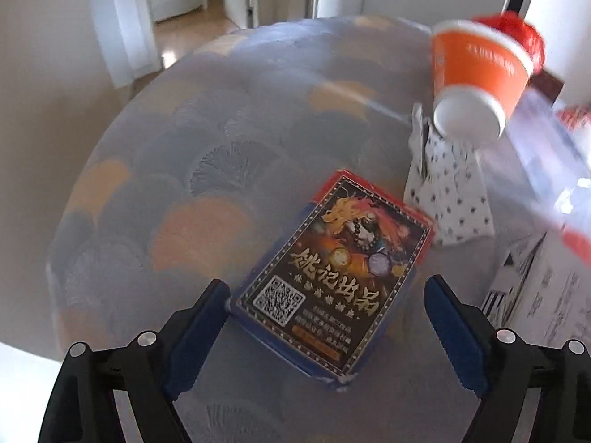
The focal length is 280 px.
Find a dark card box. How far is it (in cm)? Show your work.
Pixel: (333, 270)
Edge pixels: (284, 245), (391, 311)
Size in the image = √((391 - 284)² + (311 - 245)²) = 126 px
Actual size ≈ 5.4 cm
Depth = focal length × actual size / size in the image = 280 × 5.4 / 126 = 12.0 cm
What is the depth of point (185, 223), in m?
0.14
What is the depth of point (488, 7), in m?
0.42
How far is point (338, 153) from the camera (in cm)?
17.9
